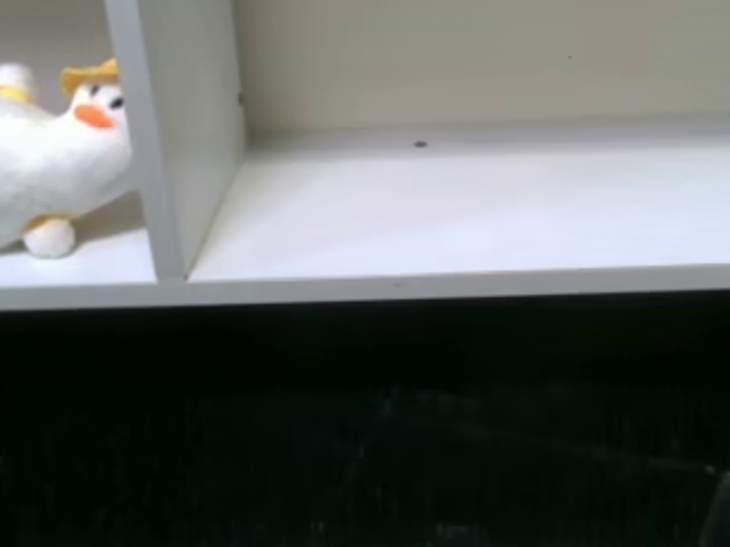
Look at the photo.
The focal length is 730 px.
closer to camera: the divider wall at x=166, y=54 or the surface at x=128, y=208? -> The divider wall at x=166, y=54.
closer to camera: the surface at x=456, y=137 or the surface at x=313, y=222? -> The surface at x=313, y=222.
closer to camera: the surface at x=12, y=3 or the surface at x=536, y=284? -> The surface at x=536, y=284.
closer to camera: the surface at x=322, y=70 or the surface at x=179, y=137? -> The surface at x=179, y=137.
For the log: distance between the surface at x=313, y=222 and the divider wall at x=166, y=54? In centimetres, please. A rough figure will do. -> 11 centimeters.
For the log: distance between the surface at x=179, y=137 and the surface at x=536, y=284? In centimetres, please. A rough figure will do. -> 17 centimeters.
